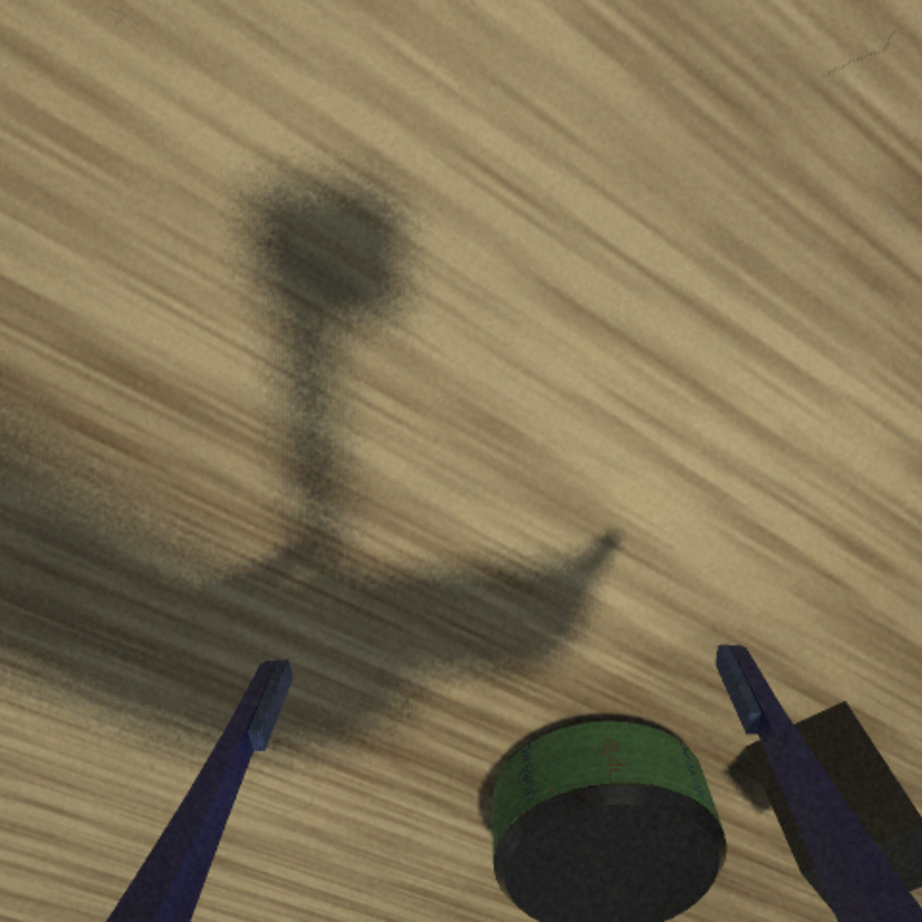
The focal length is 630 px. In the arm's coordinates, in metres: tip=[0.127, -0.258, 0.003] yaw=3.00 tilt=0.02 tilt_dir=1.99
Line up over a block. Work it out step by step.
Block: at (865, 796)
Going straight down, the gripper lands at: (498, 502)
Gap right in the image ≈ 0.119 m
Gap up in the image ≈ -0.098 m
Image right, in the arm's axes = (cos(yaw), sin(yaw)) = (cos(3.00), sin(3.00)) = (-0.990, 0.141)
Image up, in the arm's axes = (-sin(yaw), cos(yaw)) = (-0.141, -0.990)
Move = gap right × image right + gap up × image up = 0.119 × (-0.990, 0.141) + (-0.098) × (-0.141, -0.990) = (-0.104, 0.114) m
New position = tip + move = (0.127, -0.258) + (-0.104, 0.114) = (0.023, -0.144) m
Distance to move = √((-0.104)² + 0.114²) = 0.154 m
Lined up before the move (within 0.02 m)? 0.154 ≥ 0.02, so no
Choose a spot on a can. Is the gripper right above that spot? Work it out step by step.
Can: at (606, 824)
Going straight down, the gripper lands at: (498, 502)
Gap right in the image ≈ 0.032 m
Gap up in the image ≈ -0.107 m
Image right, in the arm's axes = (cos(yaw), sin(yaw)) = (cos(3.00), sin(3.00)) = (-0.990, 0.141)
Image up, in the arm's axes = (-sin(yaw), cos(yaw)) = (-0.141, -0.990)
Move = gap right × image right + gap up × image up = 0.032 × (-0.990, 0.141) + (-0.107) × (-0.141, -0.990) = (-0.017, 0.110) m
New position = tip + move = (0.127, -0.258) + (-0.017, 0.110) = (0.110, -0.148) m
Distance to move = √((-0.017)² + 0.110²) = 0.111 m
Lined up (within 0.02 m)? 0.111 ≥ 0.02, so no
